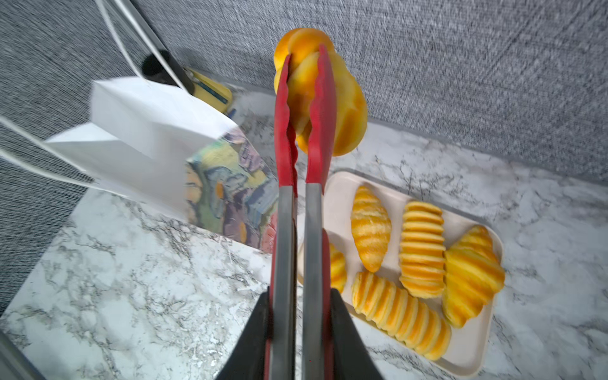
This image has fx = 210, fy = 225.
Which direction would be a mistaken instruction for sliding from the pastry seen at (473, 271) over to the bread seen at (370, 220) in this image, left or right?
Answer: right
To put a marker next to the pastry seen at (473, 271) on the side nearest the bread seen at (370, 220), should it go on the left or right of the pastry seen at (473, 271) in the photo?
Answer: left
